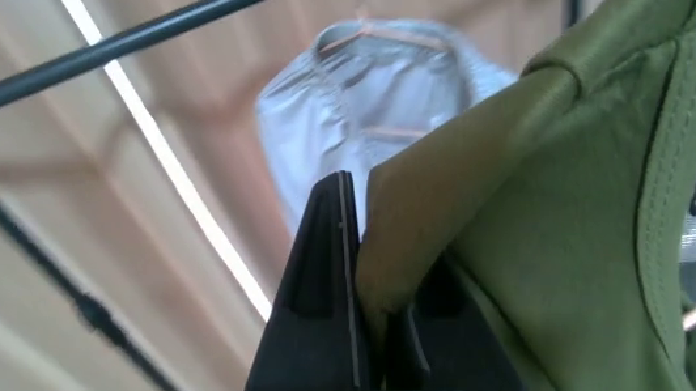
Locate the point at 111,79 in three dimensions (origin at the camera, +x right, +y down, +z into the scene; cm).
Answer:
(-31.8, -15.7, 56.8)

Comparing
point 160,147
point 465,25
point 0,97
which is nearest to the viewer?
point 0,97

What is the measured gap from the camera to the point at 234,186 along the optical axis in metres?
0.74

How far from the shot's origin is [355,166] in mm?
601

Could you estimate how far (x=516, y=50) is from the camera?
31.13 inches

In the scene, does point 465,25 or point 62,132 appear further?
point 465,25

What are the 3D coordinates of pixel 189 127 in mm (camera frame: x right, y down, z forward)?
(-242, -103, 645)

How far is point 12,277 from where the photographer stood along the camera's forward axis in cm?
70.1

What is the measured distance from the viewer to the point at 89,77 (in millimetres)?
559

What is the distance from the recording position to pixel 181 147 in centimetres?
63.8

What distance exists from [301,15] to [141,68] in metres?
0.24

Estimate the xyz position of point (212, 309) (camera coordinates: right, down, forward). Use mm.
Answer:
(-299, 249, 927)

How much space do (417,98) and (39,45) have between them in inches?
19.23

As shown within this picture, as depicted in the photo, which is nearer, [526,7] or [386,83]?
[386,83]

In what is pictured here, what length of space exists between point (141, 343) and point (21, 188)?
376 millimetres

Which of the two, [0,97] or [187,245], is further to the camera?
[187,245]

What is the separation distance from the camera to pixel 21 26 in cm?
52.9

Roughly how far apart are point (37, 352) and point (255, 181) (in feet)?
1.69

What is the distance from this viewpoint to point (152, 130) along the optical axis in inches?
24.39

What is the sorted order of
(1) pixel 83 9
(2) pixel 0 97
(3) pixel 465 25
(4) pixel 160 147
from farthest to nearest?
(3) pixel 465 25
(4) pixel 160 147
(1) pixel 83 9
(2) pixel 0 97

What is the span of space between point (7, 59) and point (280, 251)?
535 millimetres

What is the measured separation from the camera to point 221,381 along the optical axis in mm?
1027

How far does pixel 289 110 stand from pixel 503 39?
0.42 metres
